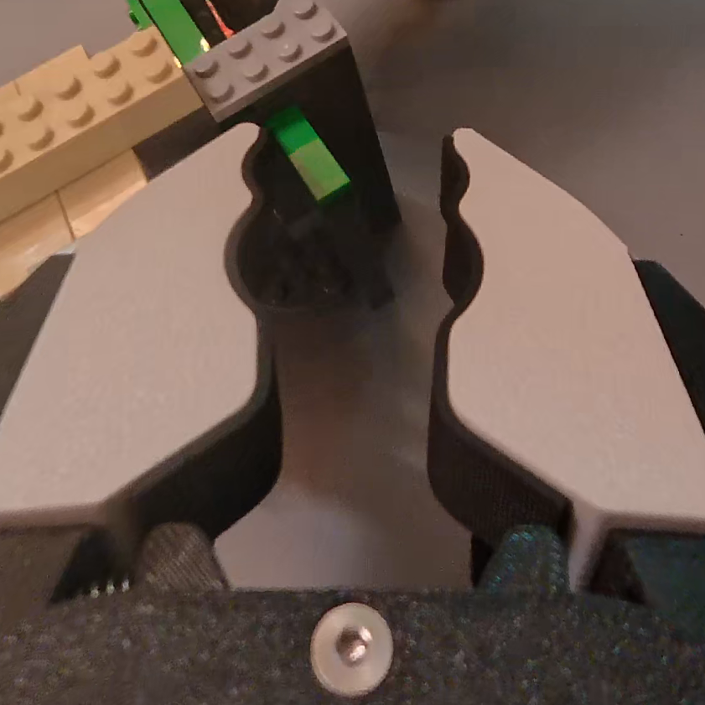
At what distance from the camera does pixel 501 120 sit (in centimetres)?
20.8

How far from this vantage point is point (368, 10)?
23.1cm

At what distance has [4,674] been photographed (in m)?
0.055

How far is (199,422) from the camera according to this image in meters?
0.073

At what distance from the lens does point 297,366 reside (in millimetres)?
200

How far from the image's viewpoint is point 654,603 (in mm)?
62

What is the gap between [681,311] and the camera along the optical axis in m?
0.086
